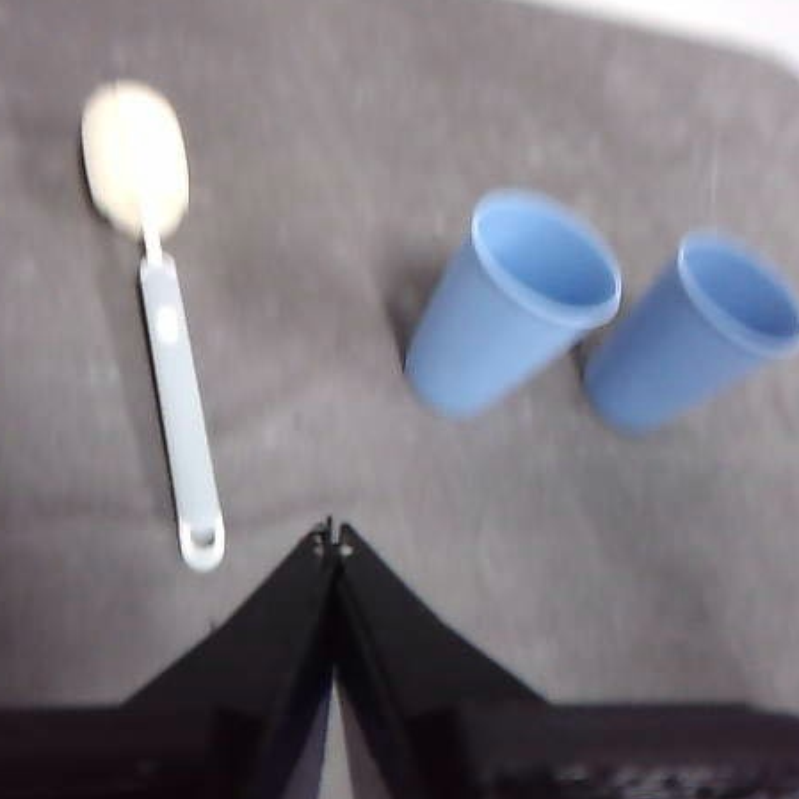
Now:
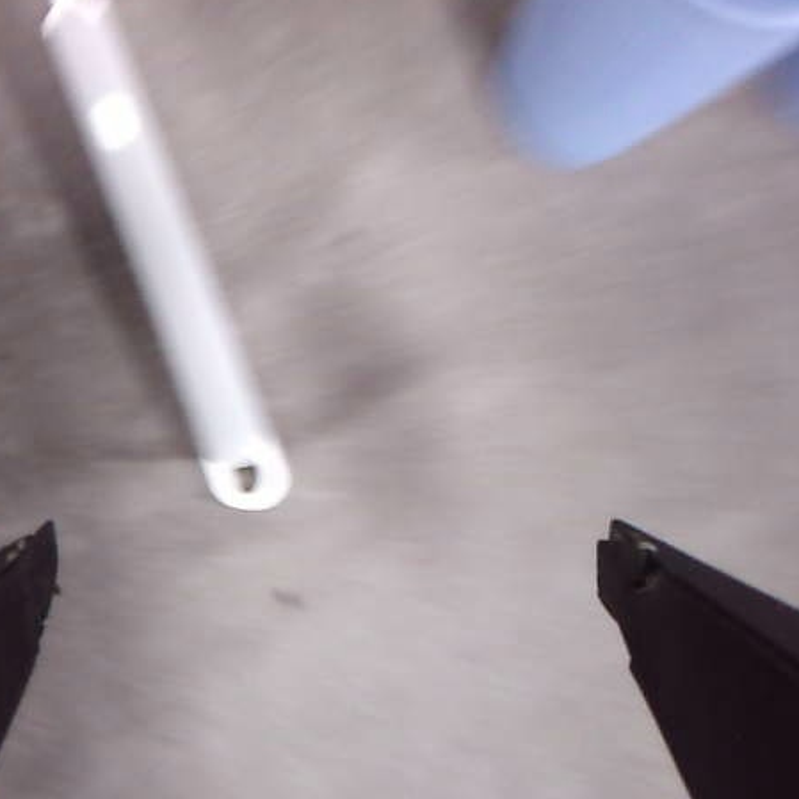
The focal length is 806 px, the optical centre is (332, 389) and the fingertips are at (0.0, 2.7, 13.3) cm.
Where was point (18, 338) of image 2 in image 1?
[74, 432]
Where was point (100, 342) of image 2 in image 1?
[125, 444]
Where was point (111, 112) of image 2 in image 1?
[166, 319]
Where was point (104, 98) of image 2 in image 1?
[164, 309]
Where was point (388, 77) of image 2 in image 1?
[341, 341]
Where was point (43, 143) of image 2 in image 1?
[115, 334]
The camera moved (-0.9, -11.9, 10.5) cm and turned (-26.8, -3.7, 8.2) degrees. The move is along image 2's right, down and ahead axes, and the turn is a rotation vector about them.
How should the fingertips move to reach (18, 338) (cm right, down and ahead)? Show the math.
Match in image 1: (74, 432)
Lens distortion: small
Without the rotation = (74, 432) rotated by (26.8, 3.7, -8.2) degrees = (94, 76)
Parallax in y = 76 - 338 = -262 px
Pixels from centre = 76 - 389 = -313 px
Depth = (focal length * move down - pixels from centre * move ahead) / parallax = (806 * (-11.9) - (-313) * 10.5) / (-262) = (-9591.4 - (-3286.5)) / (-262) = -6304.9 / (-262) = 24.1 cm
Right of the camera = (x - centre x) * depth / focal length = (18 - 332) * 24.1 / 806 = -9.4 cm
Down from the camera = (y - centre y) * depth / focal length = (338 - 389) * 24.1 / 806 = -1.5 cm
From the fingertips = (right, down, depth) - fingertips = (-9.4, -1.5, 24.1) - (0.0, 2.7, 13.3) = (-9.4, -4.2, 10.8) cm
Would the fingertips close on that exact spot? no
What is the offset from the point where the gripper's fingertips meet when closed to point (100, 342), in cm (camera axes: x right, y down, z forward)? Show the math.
Match in image 1: (125, 444)
Lens distortion: small
Without the rotation = (125, 444) rotated by (26.8, 3.7, -8.2) degrees = (149, 81)
Parallax in y = 81 - 342 = -261 px
Pixels from centre = 81 - 389 = -308 px
Depth = (focal length * move down - pixels from centre * move ahead) / parallax = (806 * (-11.9) - (-308) * 10.5) / (-261) = (-9591.4 - (-3234)) / (-261) = -6357.4 / (-261) = 24.4 cm
Right of the camera = (x - centre x) * depth / focal length = (100 - 332) * 24.4 / 806 = -7.0 cm
Down from the camera = (y - centre y) * depth / focal length = (342 - 389) * 24.4 / 806 = -1.4 cm
From the fingertips = (right, down, depth) - fingertips = (-7.0, -1.4, 24.4) - (0.0, 2.7, 13.3) = (-7.0, -4.1, 11.1) cm
Would the fingertips close on that exact spot? no
